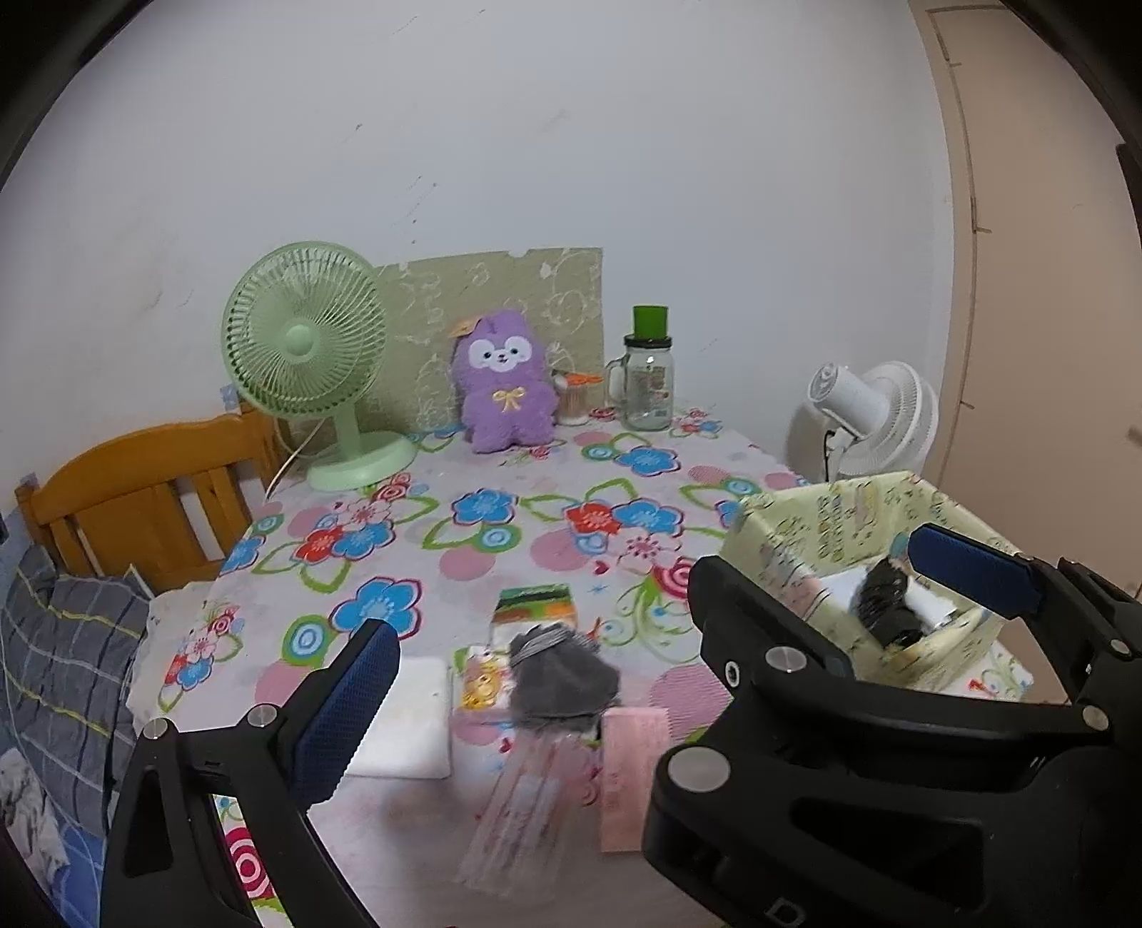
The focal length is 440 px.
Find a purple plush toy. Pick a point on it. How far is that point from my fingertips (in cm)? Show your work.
Where the fingertips would meet: at (575, 613), depth ≈ 13.1 cm
Purple plush toy: at (501, 378), depth ≈ 59.1 cm
Forward = object depth - fingertip depth = 59.1 - 13.1 = 46.0 cm
Right of the fingertips ≈ -10.3 cm
Down from the fingertips ≈ -20.2 cm
Straight-line distance = sqrt(forward^2 + right^2 + down^2) = sqrt(46.0^2 + (-10.3)^2 + (-20.2)^2) = 51.3 cm
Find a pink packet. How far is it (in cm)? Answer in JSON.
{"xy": [636, 736], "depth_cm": 22.5}
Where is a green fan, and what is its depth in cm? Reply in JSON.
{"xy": [303, 323], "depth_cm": 38.4}
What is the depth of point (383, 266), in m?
0.569
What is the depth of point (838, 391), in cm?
69.1
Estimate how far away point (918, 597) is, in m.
0.266
